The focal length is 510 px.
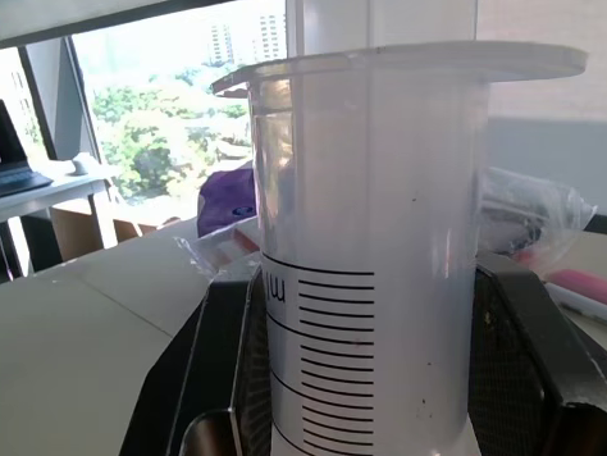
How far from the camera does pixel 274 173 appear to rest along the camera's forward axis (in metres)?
0.08

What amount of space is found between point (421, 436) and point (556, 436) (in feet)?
0.08

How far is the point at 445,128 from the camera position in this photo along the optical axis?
7.0 centimetres

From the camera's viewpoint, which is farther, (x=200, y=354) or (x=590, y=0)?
(x=590, y=0)

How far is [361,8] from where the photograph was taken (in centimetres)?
7.2

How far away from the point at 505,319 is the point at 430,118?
0.03m

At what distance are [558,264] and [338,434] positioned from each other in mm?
459

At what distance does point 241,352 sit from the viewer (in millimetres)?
68

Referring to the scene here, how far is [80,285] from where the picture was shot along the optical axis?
55.3cm

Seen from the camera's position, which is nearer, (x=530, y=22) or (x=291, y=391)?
(x=291, y=391)

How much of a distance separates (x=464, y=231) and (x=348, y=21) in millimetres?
35

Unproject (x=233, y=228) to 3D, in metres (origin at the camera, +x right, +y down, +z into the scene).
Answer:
(-0.066, 0.001, 0.476)

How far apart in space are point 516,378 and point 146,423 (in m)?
0.05

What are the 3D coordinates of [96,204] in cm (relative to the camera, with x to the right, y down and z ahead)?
(-55.9, -6.4, 135.9)

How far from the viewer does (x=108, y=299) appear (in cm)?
51.2

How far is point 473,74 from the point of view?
6.9 centimetres

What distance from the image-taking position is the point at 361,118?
0.224 feet

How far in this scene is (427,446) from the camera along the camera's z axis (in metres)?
0.08

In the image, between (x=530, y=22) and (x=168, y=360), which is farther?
(x=530, y=22)

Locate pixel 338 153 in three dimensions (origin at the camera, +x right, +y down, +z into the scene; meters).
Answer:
(0.005, -0.010, 0.070)
